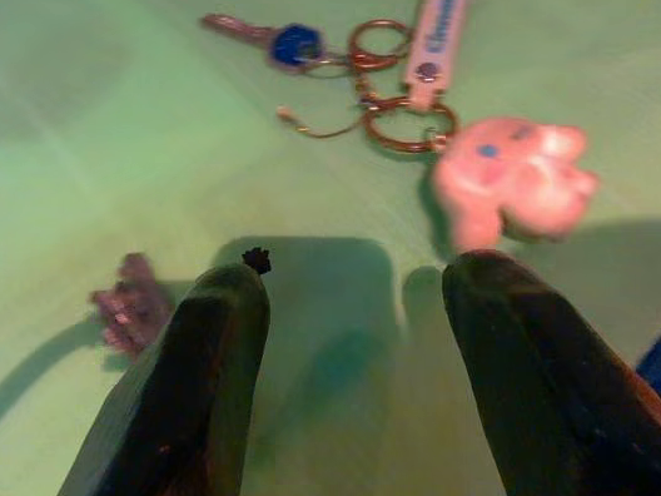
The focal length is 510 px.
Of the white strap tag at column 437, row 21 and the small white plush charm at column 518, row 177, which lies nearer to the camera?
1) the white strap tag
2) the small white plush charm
2
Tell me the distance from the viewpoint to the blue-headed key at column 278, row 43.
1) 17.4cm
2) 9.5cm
1
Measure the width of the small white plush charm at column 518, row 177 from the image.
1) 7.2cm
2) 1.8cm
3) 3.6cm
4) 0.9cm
3
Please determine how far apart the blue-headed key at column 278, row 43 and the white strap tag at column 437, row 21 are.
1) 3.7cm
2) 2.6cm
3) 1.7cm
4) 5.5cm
4
